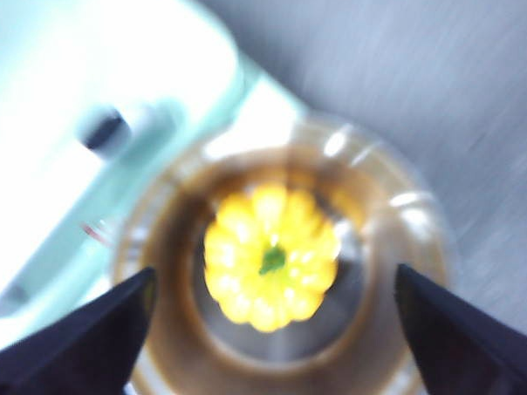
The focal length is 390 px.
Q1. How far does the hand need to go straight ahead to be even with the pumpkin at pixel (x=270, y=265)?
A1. Approximately 2.9 in.

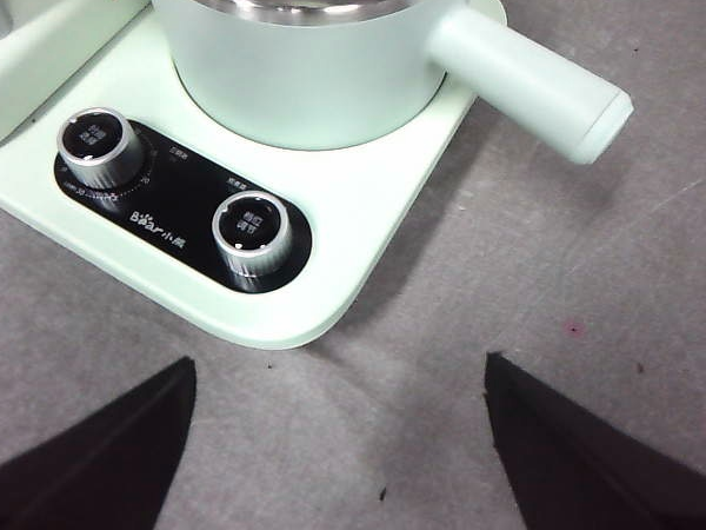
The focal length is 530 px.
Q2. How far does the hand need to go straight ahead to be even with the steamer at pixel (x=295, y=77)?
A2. Approximately 5.0 in.

